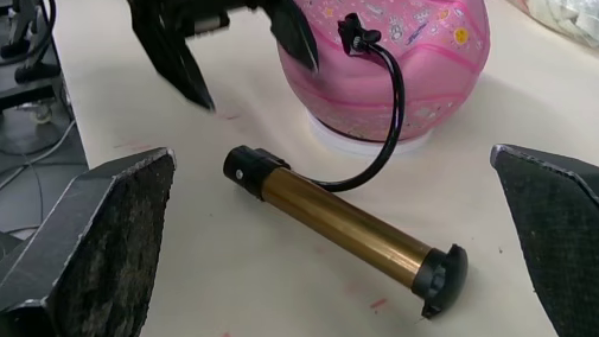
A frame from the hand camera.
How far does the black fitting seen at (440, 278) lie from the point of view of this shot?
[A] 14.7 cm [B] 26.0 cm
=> [B] 26.0 cm
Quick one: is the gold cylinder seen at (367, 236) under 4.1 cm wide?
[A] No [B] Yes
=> [B] Yes
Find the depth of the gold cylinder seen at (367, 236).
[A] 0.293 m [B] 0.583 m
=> [A] 0.293 m
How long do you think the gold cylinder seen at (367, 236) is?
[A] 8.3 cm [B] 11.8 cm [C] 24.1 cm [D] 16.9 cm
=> [B] 11.8 cm
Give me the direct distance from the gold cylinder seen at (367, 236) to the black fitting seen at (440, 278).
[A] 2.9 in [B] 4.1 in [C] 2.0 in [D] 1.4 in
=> [C] 2.0 in
